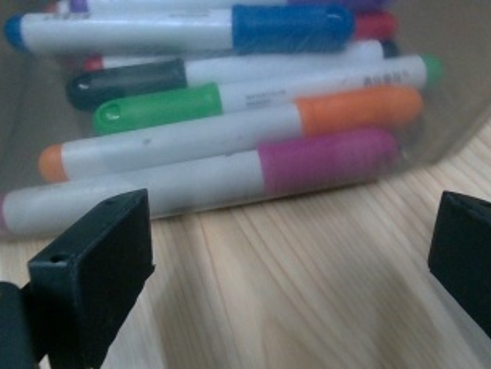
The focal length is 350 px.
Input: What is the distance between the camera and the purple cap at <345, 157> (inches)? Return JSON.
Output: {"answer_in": 4.6}
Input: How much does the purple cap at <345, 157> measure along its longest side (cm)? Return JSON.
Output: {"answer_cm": 4.8}
